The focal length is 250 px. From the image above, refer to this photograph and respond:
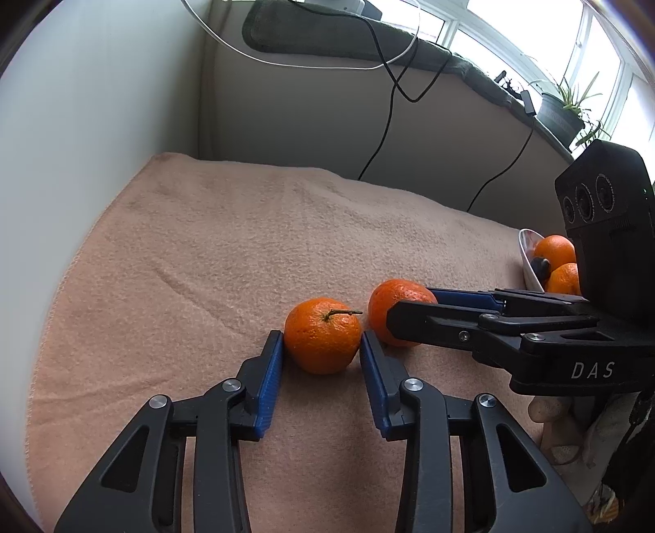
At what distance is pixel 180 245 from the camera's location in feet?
0.462

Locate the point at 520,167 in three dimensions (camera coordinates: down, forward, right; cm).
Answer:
(-21.4, 36.2, 40.5)

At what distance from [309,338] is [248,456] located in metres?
0.061

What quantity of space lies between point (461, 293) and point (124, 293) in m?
0.202

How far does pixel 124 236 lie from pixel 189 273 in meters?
0.061

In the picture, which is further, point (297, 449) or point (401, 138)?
point (401, 138)

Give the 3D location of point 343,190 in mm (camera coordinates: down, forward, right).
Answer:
(-75, 221, 19)

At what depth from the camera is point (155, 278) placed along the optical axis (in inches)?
4.81

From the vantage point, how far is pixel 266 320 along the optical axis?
0.421ft

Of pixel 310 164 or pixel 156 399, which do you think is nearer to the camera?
pixel 156 399

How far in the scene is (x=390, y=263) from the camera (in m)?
0.177

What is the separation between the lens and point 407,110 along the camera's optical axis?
29.3 centimetres

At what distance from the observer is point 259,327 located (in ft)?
0.408

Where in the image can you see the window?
[483,37]

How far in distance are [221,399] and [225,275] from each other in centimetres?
8.2

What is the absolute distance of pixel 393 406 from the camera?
0.232 ft

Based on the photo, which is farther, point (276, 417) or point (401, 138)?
point (401, 138)

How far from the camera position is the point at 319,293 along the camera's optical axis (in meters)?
0.147
